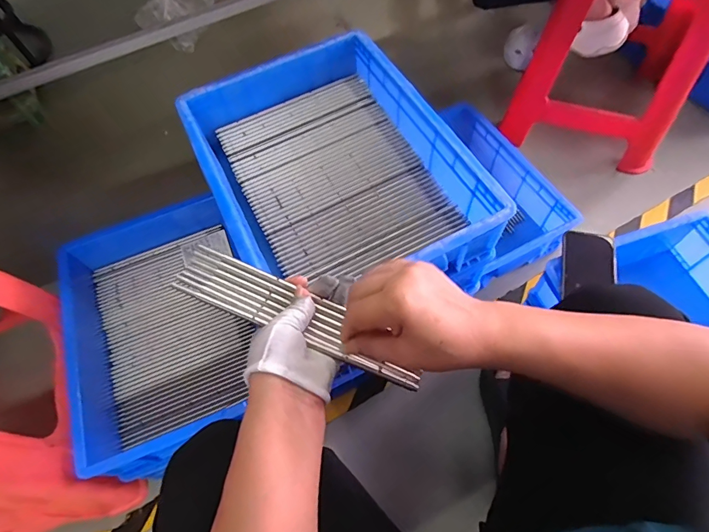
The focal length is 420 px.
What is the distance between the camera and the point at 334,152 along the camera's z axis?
63.3cm

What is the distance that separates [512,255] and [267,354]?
1.995 ft

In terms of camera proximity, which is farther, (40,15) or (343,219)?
(40,15)

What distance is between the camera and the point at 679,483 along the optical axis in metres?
0.43

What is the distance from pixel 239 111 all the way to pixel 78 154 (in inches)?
45.17

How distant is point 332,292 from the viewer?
41.3 centimetres

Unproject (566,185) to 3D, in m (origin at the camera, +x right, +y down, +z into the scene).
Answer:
(0.540, -0.206, 1.078)

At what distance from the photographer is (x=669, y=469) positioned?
43.5 cm

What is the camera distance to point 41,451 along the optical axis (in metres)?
0.56

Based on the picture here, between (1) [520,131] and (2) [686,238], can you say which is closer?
(2) [686,238]

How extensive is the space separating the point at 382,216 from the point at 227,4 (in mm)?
1052

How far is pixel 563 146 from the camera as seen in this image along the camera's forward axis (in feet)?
3.37

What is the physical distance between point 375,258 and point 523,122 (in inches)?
27.46

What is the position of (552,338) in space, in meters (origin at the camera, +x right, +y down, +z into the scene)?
(0.143, 0.052, 0.306)

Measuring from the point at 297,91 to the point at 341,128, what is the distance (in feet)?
0.36

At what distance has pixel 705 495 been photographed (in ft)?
1.35

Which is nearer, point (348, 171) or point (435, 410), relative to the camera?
point (348, 171)

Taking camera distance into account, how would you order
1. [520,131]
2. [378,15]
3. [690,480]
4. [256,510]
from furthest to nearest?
[378,15] → [520,131] → [690,480] → [256,510]

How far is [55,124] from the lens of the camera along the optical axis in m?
1.41

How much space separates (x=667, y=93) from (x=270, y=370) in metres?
0.95

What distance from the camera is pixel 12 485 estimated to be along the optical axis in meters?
0.52

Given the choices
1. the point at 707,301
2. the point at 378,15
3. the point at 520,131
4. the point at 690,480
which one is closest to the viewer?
the point at 690,480

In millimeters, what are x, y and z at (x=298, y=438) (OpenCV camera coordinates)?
(-43, 133, 326)
